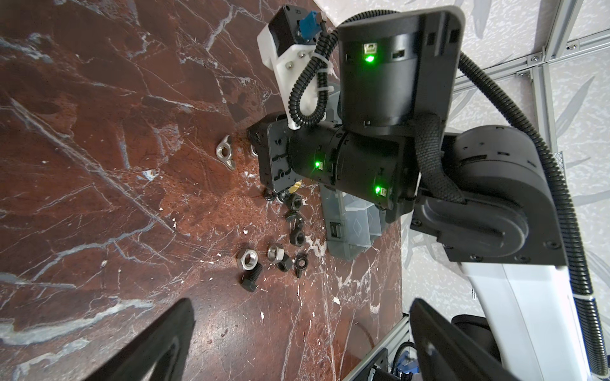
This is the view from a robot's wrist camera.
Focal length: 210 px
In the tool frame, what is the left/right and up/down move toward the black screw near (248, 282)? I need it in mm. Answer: left: 66 millimetres; down: 129 millimetres
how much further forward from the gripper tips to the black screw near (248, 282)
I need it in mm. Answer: 130 millimetres
